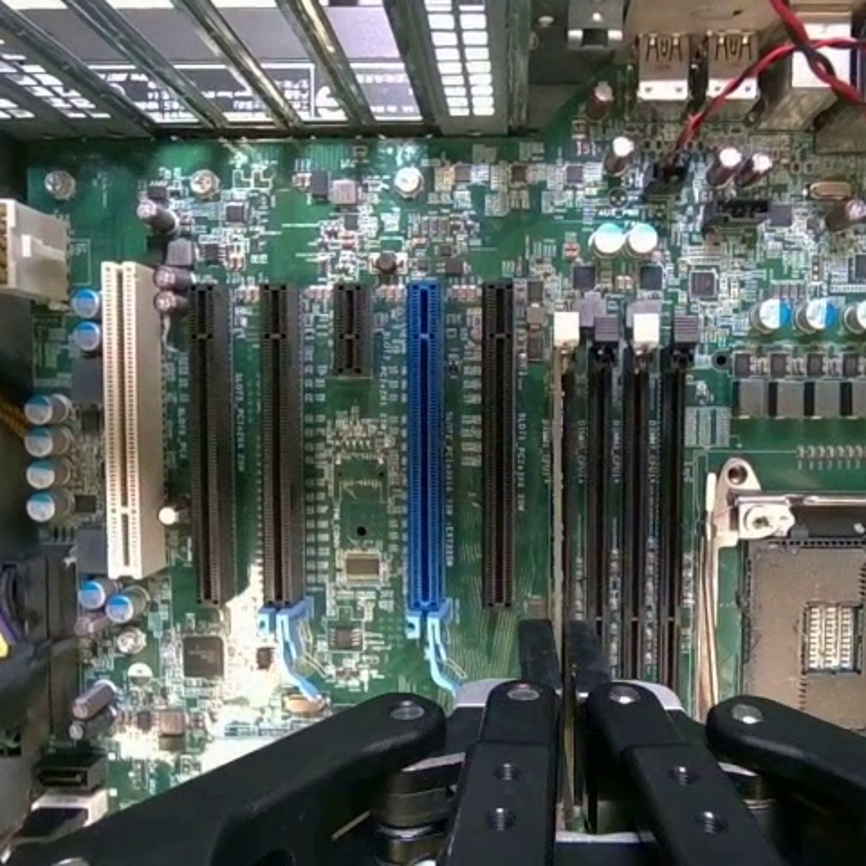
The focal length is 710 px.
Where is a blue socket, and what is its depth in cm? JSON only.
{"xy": [423, 453], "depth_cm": 19.5}
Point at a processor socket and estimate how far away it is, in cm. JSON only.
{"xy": [834, 625], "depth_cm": 20.1}
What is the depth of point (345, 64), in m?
0.160
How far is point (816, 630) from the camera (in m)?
0.201
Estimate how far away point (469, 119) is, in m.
0.187
